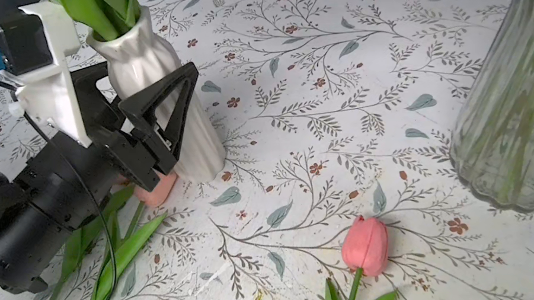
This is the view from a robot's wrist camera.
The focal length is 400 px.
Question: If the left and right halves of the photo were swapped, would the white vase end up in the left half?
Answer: No.

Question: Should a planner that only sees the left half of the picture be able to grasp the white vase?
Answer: Yes.

